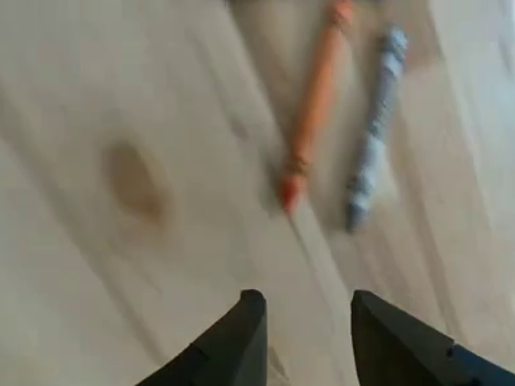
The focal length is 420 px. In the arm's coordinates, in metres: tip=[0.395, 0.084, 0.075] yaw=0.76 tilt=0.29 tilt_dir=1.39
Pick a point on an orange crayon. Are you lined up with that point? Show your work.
Orange crayon: at (314, 110)
Going straight down, the gripper lands at: (255, 243)
Offset right in the picture: about 0.025 m
Offset up in the picture: about 0.057 m
Picture right, in the arm's axes = (cos(yaw), sin(yaw)) = (cos(0.76), sin(0.76)) = (0.725, 0.689)
Picture up, in the arm's axes = (-sin(yaw), cos(yaw)) = (-0.689, 0.725)
Move = offset right * picture right + offset up * picture up = 0.025 * (0.725, 0.689) + 0.057 * (-0.689, 0.725) = (-0.021, 0.059) m
Target = tip + move = (0.395, 0.084) + (-0.021, 0.059) = (0.374, 0.143) m
Distance to move = sqrt((-0.021)^2 + 0.059^2) = 0.063 m
Lined up (within 0.02 m)? 0.063 >= 0.02, so no
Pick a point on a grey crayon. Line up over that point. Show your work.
Grey crayon: at (373, 124)
Going straight down, the gripper lands at: (255, 243)
Offset right in the picture: about 0.055 m
Offset up in the picture: about 0.052 m
Picture right, in the arm's axes = (cos(yaw), sin(yaw)) = (cos(0.76), sin(0.76)) = (0.725, 0.689)
Picture up, in the arm's axes = (-sin(yaw), cos(yaw)) = (-0.689, 0.725)
Move = offset right * picture right + offset up * picture up = 0.055 * (0.725, 0.689) + 0.052 * (-0.689, 0.725) = (0.004, 0.076) m
Target = tip + move = (0.395, 0.084) + (0.004, 0.076) = (0.399, 0.160) m
Distance to move = sqrt(0.004^2 + 0.076^2) = 0.076 m
Lined up before the move (within 0.02 m)? 0.076 >= 0.02, so no
